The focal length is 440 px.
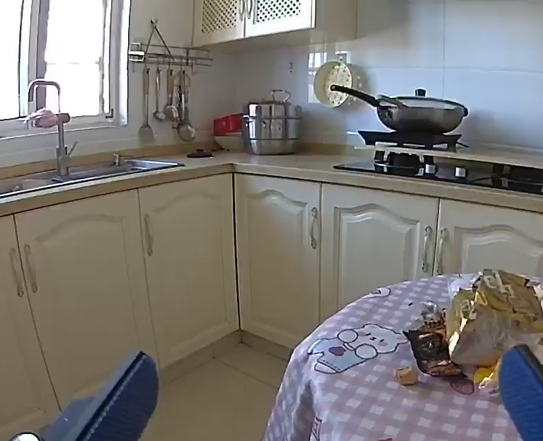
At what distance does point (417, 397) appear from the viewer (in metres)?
0.396

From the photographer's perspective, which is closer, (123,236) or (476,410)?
(476,410)

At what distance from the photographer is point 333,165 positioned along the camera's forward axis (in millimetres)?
1512

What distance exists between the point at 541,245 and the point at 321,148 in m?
1.248

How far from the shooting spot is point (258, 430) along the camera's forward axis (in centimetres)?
130.5

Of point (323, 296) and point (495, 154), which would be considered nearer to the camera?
point (495, 154)

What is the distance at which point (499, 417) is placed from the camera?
344mm

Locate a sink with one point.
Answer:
(68, 180)

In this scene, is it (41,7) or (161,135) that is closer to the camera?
(41,7)

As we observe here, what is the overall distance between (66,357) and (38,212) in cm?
45.8

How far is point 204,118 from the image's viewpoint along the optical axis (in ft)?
7.301

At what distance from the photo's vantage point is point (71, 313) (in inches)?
48.04

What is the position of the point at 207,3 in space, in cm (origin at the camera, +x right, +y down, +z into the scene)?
(-34.8, -109.2, 199.6)

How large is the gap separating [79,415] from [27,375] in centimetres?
131.2

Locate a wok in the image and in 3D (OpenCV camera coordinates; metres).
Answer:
(422,113), at (0.499, -0.363, 1.370)

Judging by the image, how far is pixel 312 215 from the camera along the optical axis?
1.475 meters

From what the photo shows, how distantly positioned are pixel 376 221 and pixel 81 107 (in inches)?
57.31

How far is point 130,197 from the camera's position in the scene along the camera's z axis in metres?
1.342

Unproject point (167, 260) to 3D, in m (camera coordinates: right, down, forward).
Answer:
(-0.366, 0.139, 1.494)
